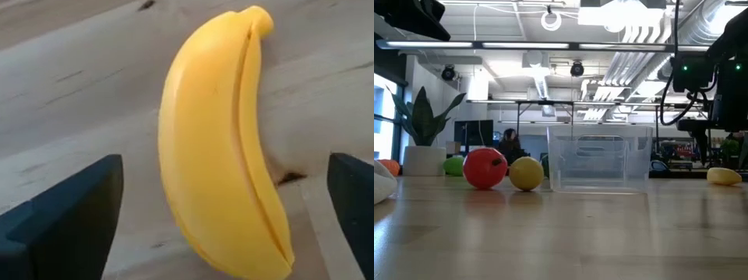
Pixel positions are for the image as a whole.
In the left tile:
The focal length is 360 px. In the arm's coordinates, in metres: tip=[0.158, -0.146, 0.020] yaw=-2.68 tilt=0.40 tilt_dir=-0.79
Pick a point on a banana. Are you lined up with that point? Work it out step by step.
Banana: at (224, 187)
Going straight down, the gripper lands at: (229, 163)
Offset right in the picture ≈ -0.001 m
Offset up in the picture ≈ -0.008 m
Picture right, in the arm's axes = (cos(yaw), sin(yaw)) = (cos(-2.68), sin(-2.68)) = (-0.895, -0.445)
Picture up, in the arm's axes = (-sin(yaw), cos(yaw)) = (0.445, -0.895)
Move = offset right × picture right + offset up × picture up = -0.001 × (-0.895, -0.445) + (-0.008) × (0.445, -0.895) = (-0.003, 0.008) m
Target = tip + move = (0.158, -0.146) + (-0.003, 0.008) = (0.155, -0.138) m
Distance to move = √((-0.003)² + 0.008²) = 0.009 m
Lined up (within 0.02 m)? 0.009 < 0.02, so yes
